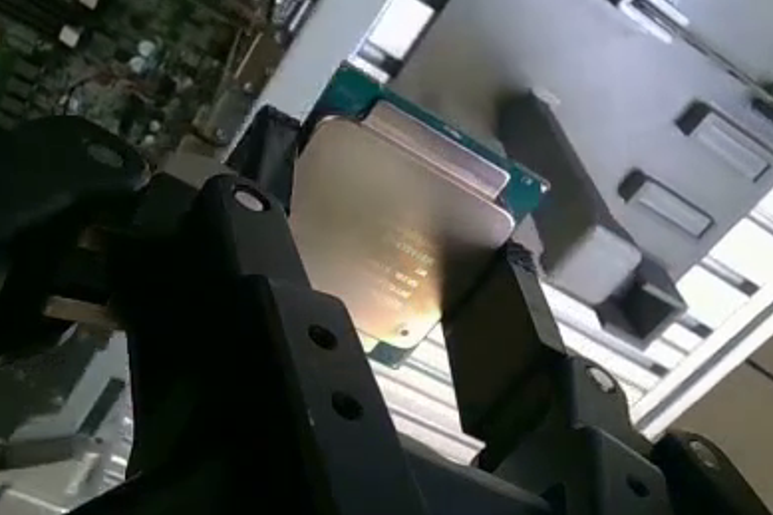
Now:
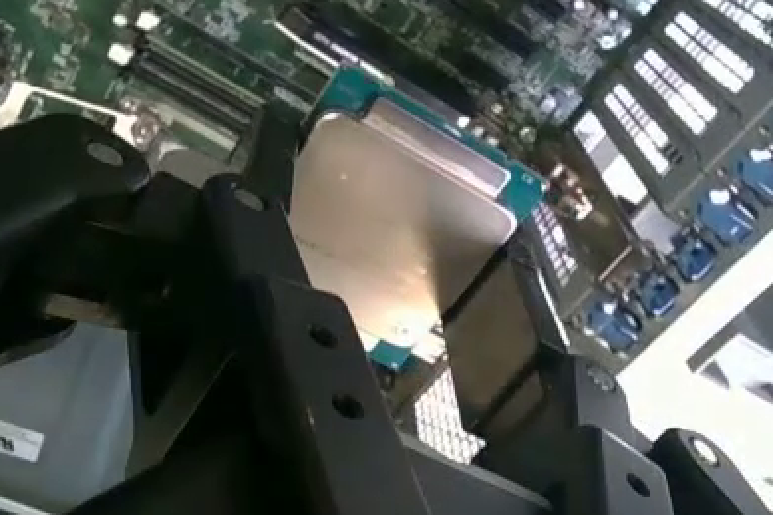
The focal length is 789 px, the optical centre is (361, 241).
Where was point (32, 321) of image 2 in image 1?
on the gripper
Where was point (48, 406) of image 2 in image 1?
out of view
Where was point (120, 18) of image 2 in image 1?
out of view
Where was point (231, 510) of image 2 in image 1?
on the gripper
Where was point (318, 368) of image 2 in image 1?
on the gripper
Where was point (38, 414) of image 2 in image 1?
out of view
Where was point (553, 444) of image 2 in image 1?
on the gripper
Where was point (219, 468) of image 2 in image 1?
on the gripper
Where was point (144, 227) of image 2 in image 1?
on the gripper
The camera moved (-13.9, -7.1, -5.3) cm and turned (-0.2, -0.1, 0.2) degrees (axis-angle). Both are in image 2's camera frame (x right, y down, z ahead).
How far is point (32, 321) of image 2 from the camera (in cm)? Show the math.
Same point in image 1: it moves with the camera, so can't triangulate
Depth ≈ 10.0 cm
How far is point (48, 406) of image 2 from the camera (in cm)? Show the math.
Same point in image 1: out of view, so can't triangulate
Depth ≈ 37.8 cm
